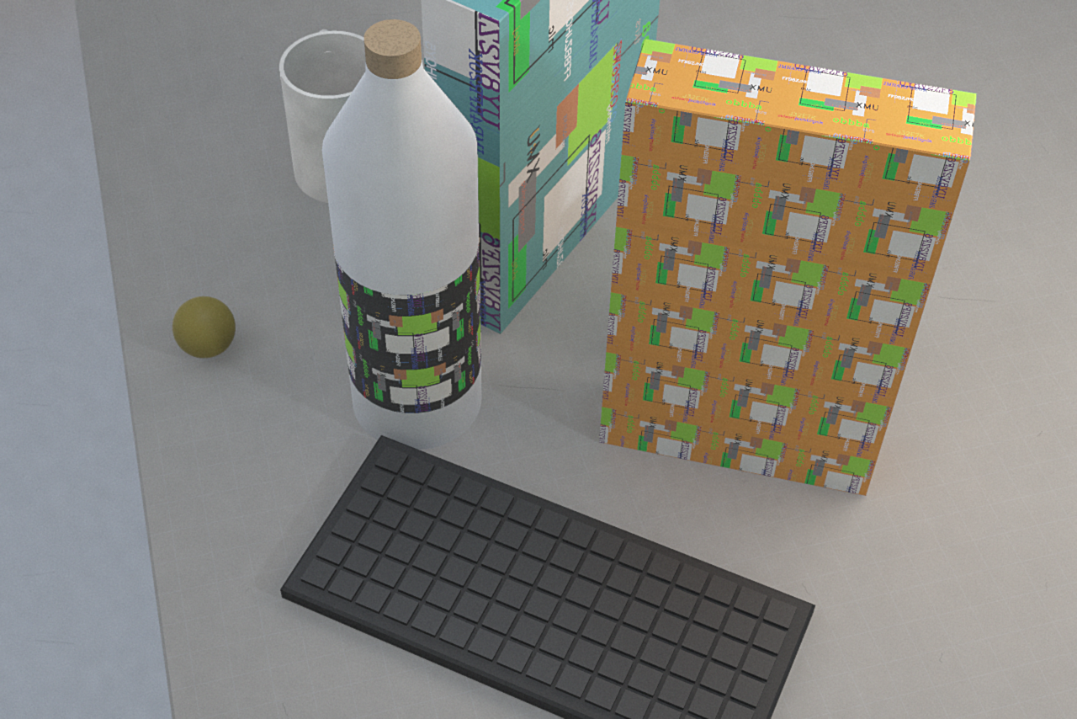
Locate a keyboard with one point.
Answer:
(543, 598)

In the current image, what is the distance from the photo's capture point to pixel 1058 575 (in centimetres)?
100.5

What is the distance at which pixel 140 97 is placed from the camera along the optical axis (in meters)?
1.27

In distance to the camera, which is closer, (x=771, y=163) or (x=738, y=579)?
(x=771, y=163)

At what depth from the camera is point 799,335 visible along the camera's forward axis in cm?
93.7

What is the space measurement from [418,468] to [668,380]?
0.17 meters

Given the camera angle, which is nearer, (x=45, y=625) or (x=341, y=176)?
(x=341, y=176)

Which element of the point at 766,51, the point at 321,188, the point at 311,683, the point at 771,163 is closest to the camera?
the point at 771,163

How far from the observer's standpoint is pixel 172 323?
3.561ft

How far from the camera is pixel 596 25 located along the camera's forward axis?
1031 mm

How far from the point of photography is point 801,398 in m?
0.98

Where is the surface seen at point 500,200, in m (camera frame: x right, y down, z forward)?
(-0.024, -0.101, 1.019)

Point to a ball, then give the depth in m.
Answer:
(204, 327), 1.073 m

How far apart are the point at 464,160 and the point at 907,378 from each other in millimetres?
386

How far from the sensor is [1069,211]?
1209mm

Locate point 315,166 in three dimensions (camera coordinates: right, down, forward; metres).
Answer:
(-0.164, -0.142, 1.175)

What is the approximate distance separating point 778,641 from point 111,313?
153.7 centimetres

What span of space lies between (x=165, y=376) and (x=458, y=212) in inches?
11.69

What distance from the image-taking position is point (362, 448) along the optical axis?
1.06 m
